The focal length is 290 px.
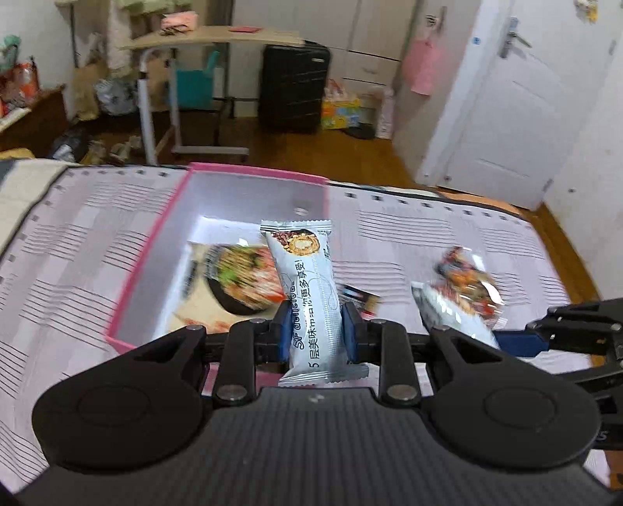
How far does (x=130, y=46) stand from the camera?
61.8 cm

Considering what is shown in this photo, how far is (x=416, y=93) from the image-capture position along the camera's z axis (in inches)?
54.63

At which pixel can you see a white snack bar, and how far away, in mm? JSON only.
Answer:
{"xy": [308, 280], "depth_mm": 154}

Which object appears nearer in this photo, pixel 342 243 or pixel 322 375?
pixel 322 375

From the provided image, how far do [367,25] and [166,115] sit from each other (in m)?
1.231

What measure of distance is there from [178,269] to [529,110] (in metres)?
1.645

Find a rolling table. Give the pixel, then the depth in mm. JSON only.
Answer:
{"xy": [210, 39], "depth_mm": 678}

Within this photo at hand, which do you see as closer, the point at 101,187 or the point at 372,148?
the point at 101,187

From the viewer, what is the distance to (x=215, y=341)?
93mm

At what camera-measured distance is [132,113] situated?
1.262 metres

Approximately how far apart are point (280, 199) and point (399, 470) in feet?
1.382

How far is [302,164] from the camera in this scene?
1.416 meters

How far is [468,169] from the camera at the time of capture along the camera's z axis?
1.386 metres

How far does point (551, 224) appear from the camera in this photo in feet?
4.679

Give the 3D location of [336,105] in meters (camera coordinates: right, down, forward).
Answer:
(0.134, -0.814, 1.612)

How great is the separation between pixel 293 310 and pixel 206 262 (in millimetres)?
205

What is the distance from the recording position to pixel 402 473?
37mm

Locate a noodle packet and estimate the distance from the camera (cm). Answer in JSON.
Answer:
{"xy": [241, 280], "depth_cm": 29.5}

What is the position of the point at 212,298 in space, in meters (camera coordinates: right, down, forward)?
(-0.099, 0.056, 0.269)

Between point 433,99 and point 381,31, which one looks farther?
point 381,31

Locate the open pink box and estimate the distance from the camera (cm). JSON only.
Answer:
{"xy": [249, 173], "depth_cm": 40.8}
